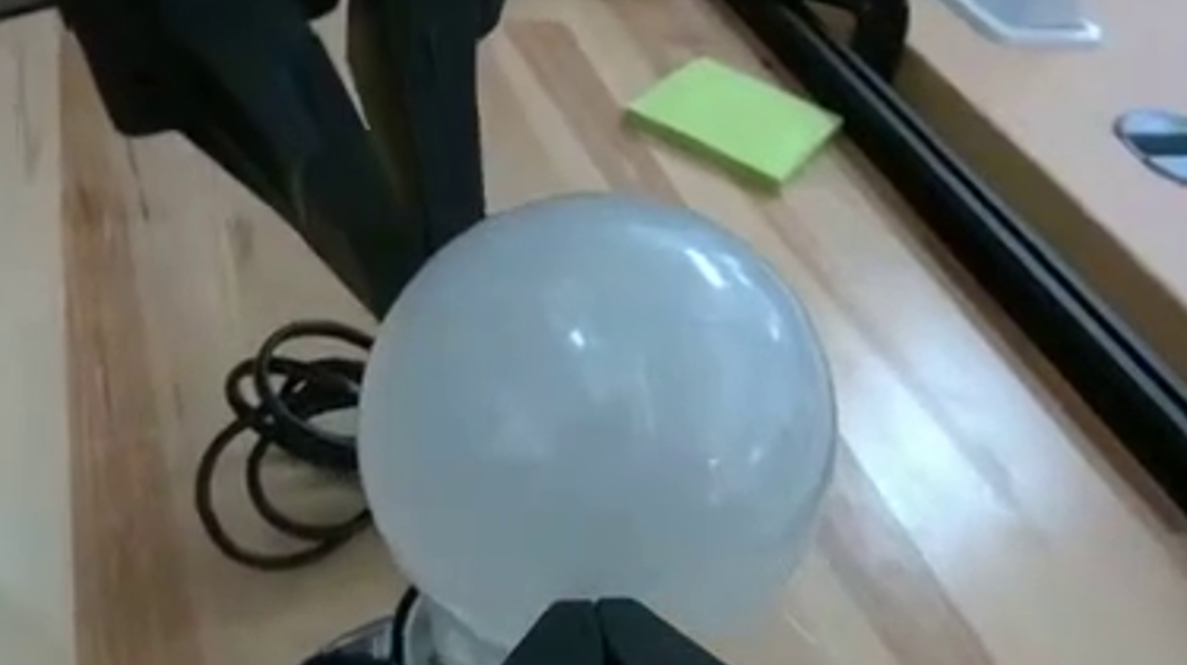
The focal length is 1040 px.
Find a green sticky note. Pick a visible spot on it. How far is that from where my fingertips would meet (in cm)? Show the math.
Where the fingertips would meet: at (624, 648), depth ≈ 10.9 cm
Green sticky note: at (732, 121), depth ≈ 44.6 cm
Ahead = object depth - fingertip depth = 44.6 - 10.9 = 33.7 cm
Right of the fingertips ≈ 7.9 cm
Down from the fingertips ≈ -16.9 cm
Straight-line distance = √(ahead² + right² + down²) = √(33.7² + 7.9² + (-16.9)²) = 38.5 cm
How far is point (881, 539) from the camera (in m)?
0.30
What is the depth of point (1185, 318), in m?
0.40
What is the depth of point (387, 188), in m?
0.16
